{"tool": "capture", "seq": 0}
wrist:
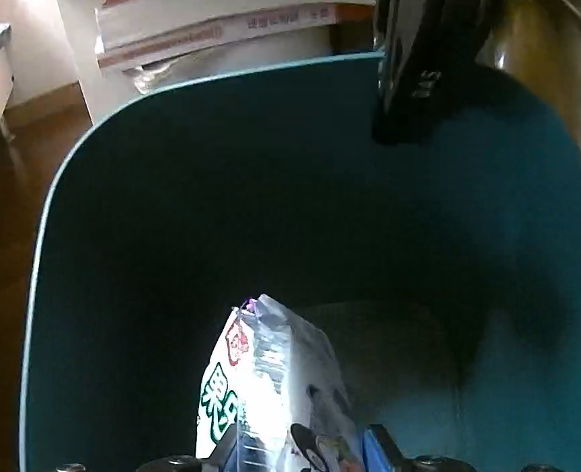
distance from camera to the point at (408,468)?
approx. 9.7 cm
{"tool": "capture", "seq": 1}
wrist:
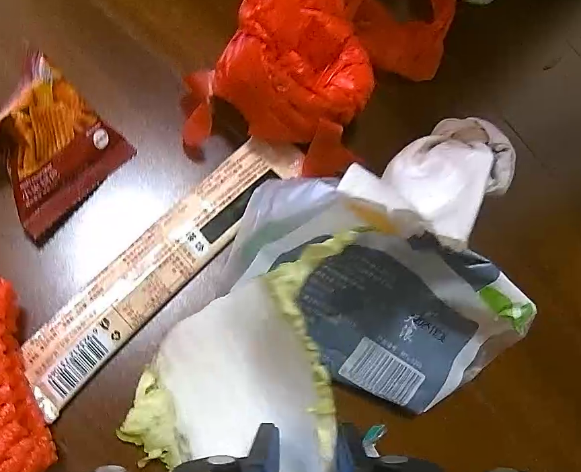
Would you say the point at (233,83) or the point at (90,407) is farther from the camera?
the point at (233,83)
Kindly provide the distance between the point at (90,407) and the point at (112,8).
approx. 20.5 cm
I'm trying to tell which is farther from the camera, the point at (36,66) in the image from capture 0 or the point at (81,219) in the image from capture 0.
the point at (36,66) in the image from capture 0
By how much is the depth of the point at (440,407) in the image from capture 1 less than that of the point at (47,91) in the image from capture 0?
104.0 cm
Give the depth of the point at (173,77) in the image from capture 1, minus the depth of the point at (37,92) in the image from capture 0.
-100.7 cm
